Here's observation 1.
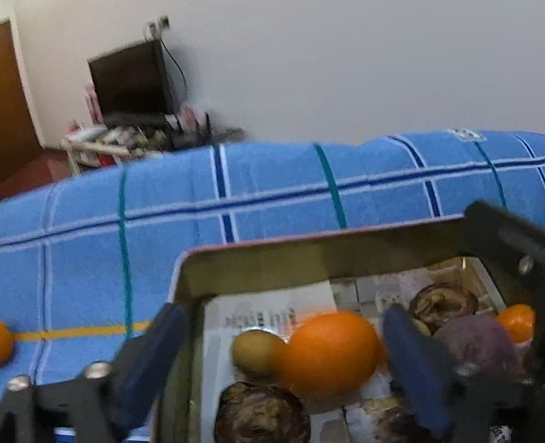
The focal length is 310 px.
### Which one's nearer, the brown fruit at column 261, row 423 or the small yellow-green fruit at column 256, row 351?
I'd say the brown fruit.

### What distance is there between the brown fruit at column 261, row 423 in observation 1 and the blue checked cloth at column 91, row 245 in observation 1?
Estimated: 0.178 metres.

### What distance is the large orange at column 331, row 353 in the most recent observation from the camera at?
0.114 metres or so.

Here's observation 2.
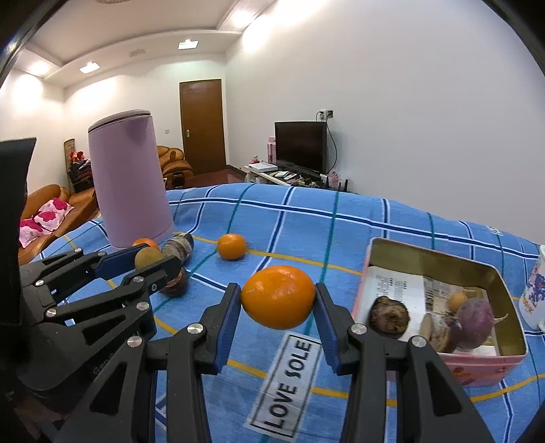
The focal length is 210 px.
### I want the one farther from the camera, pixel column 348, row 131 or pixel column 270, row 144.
Farther: pixel column 270, row 144

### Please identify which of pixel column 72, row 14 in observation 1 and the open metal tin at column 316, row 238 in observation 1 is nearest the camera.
Closer: the open metal tin at column 316, row 238 in observation 1

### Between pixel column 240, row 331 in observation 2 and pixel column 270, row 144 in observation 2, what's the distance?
The distance is about 2.452 metres.

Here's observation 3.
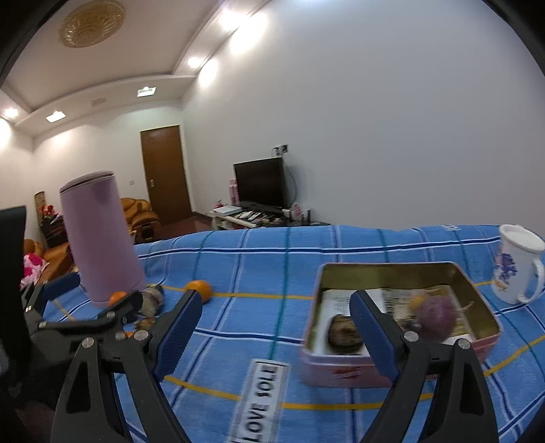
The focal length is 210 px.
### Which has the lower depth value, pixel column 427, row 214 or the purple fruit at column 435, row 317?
It's the purple fruit at column 435, row 317.

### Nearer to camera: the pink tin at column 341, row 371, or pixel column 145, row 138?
It's the pink tin at column 341, row 371.

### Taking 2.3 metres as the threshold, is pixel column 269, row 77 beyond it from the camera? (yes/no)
No.

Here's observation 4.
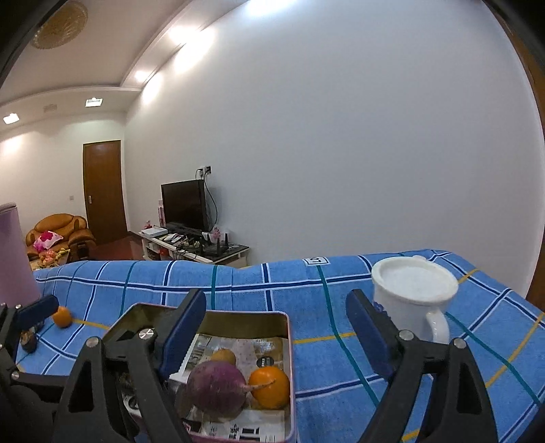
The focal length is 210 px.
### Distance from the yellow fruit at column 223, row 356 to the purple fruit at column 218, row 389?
0.058 metres or so.

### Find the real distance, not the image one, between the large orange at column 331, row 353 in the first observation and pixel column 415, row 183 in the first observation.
My estimate is 0.156 metres.

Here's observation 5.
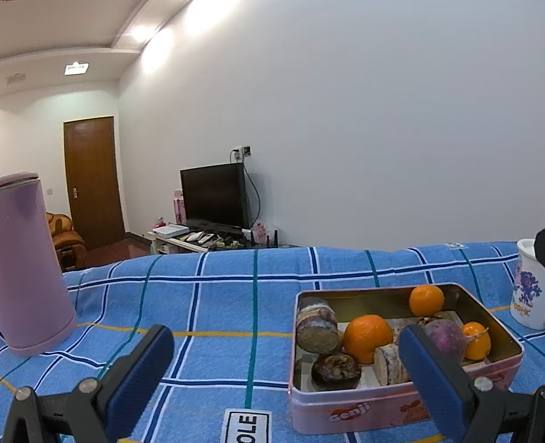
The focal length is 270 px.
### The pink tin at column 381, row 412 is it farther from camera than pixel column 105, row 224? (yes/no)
No.

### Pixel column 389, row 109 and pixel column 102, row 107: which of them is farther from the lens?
Pixel column 102, row 107 is farther.

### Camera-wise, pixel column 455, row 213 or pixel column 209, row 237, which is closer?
Going with pixel column 455, row 213.

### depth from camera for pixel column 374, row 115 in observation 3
I'd say 1.080 metres.

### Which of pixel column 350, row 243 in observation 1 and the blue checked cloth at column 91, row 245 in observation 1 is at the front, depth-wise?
Pixel column 350, row 243 in observation 1 is closer.

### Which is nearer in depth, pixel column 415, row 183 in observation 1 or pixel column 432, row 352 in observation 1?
Looks like pixel column 432, row 352 in observation 1.

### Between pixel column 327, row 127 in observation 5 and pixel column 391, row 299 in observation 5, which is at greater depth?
Pixel column 327, row 127 in observation 5 lies farther out.

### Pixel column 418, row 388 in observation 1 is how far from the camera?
Maybe 0.068 metres.

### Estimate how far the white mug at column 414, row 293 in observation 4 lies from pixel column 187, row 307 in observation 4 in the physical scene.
It's about 0.180 metres.

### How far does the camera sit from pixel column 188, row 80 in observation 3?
Looks like 2.899 metres.

